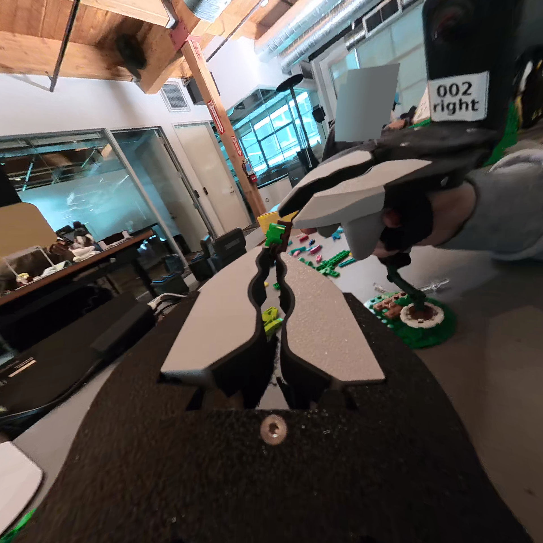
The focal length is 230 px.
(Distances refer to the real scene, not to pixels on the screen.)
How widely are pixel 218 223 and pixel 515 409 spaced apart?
5117mm

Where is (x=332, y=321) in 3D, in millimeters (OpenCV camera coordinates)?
(22, 18, 81)

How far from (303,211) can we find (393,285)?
0.557ft

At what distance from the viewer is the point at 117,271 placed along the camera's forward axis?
4093 mm

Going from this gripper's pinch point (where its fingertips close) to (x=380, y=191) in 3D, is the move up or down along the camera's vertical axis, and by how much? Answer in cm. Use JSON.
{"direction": "up", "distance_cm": 3.6}

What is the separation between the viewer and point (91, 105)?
10.834 ft

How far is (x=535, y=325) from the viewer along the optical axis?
0.155m

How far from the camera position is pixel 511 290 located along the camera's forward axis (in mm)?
187

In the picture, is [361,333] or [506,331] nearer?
[361,333]

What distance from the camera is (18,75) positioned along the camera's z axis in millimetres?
2736

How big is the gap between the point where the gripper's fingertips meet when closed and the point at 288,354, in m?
0.081

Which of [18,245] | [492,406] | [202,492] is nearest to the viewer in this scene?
[202,492]

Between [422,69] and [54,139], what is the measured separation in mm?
6659

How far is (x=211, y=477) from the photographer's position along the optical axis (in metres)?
0.043

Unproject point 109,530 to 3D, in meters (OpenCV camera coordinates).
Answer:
(-0.026, 0.042, 0.037)

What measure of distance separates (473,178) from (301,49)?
5.976 meters

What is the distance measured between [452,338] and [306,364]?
164mm

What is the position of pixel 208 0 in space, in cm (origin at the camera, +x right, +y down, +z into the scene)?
(-63.1, -272.6, 229.3)

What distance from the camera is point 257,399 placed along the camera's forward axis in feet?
0.617

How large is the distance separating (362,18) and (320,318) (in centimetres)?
680.5

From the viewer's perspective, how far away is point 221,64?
169.22 inches

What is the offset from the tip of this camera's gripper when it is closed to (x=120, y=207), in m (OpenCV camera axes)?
(-2.395, -1.011, 3.473)

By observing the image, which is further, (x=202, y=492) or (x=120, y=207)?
(x=120, y=207)

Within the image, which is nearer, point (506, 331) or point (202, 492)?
point (202, 492)

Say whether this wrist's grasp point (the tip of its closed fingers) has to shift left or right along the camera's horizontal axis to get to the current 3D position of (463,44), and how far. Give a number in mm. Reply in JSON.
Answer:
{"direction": "right", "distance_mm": 116}

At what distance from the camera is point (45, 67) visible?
2.871m

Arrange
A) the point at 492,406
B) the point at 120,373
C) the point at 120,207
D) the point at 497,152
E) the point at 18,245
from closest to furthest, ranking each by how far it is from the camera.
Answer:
1. the point at 120,373
2. the point at 492,406
3. the point at 497,152
4. the point at 18,245
5. the point at 120,207
